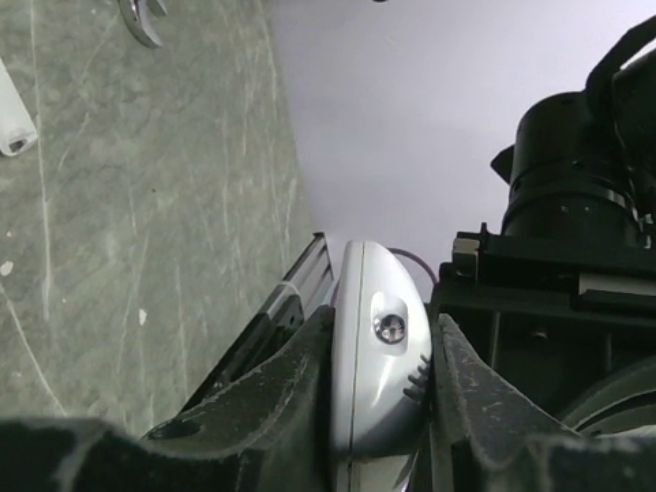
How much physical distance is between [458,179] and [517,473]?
2.450 feet

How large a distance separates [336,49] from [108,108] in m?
0.431

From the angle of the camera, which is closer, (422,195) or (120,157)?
(120,157)

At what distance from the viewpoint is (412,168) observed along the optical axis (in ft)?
2.522

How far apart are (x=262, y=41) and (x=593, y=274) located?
57.1 centimetres

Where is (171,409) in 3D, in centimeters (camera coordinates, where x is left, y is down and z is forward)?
(9.9, 10.6, 39.6)

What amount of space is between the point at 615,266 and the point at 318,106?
61.9 centimetres

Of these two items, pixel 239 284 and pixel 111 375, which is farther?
pixel 239 284

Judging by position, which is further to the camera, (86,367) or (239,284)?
(239,284)

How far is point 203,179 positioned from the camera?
0.488 metres

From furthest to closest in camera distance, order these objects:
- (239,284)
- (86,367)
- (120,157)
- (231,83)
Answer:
(231,83) → (239,284) → (120,157) → (86,367)

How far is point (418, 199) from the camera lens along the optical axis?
2.564 ft

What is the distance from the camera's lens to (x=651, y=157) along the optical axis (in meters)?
0.225

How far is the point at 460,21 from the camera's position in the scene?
0.701 m

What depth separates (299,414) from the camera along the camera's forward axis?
0.087 m

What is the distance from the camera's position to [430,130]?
0.748 m

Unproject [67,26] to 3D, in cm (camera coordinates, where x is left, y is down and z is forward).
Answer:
(13.9, -11.9, 34.3)

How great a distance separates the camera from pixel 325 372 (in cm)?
11.0

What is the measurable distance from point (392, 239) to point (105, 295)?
20.07 inches

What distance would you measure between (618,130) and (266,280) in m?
0.418

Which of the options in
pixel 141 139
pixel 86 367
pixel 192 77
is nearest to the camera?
pixel 86 367

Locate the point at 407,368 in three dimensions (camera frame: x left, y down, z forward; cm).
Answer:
(-1.5, 2.2, 10.6)

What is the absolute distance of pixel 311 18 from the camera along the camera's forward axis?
739 millimetres
